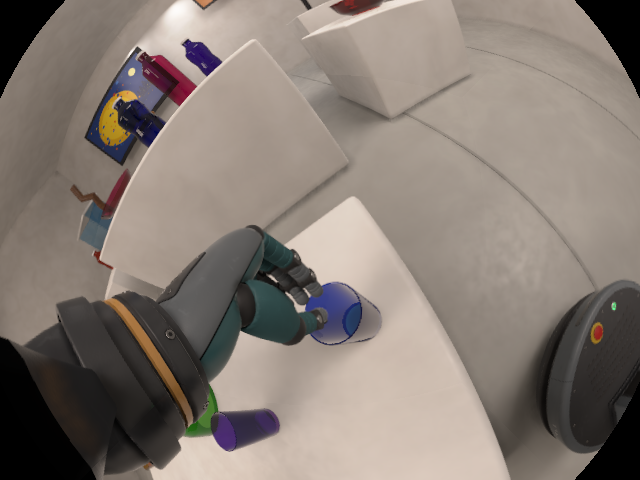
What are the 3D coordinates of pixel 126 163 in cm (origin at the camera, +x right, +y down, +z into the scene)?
(-455.9, -180.2, 323.9)

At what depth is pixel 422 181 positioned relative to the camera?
79.2 cm

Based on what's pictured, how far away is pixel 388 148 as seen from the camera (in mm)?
973

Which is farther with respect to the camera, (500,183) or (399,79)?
(399,79)

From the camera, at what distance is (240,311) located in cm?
8.7

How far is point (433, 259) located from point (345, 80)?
1.283 metres

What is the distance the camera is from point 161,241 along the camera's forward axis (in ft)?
3.200

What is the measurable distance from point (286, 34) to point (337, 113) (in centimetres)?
343.0

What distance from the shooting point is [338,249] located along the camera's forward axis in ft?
1.170

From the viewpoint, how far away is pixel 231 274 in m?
0.091

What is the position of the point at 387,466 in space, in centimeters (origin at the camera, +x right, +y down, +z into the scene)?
(9.1, 30.4, 15.3)

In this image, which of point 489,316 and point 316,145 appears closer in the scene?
point 489,316

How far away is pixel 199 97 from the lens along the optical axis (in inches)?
22.85

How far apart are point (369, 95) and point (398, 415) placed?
1.403 metres

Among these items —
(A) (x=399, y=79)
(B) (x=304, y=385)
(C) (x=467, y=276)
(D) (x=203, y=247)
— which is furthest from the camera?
(D) (x=203, y=247)

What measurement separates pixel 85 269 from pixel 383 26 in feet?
19.291

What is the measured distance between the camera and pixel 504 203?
1.832 feet

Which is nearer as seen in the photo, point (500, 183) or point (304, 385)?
point (304, 385)

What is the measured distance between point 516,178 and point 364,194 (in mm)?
690

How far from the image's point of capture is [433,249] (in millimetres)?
660

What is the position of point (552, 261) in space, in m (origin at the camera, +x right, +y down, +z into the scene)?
(0.765, 0.071, 0.384)

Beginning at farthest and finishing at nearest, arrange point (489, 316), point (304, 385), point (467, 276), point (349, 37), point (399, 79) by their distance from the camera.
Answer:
1. point (399, 79)
2. point (349, 37)
3. point (467, 276)
4. point (489, 316)
5. point (304, 385)

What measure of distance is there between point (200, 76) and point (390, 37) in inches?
160.20
